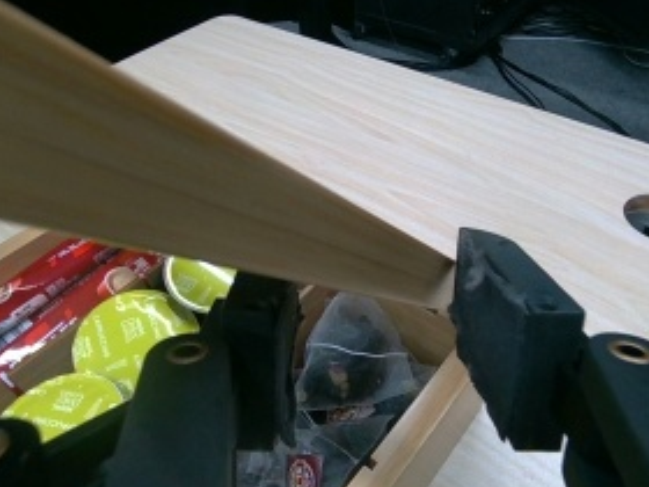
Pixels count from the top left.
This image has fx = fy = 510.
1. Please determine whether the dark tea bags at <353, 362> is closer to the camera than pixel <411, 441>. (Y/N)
N
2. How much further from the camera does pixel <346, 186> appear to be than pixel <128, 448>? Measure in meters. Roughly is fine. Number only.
0.34
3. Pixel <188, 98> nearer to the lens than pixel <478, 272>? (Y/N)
N
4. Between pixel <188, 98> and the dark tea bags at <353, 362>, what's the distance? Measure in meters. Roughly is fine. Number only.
0.38
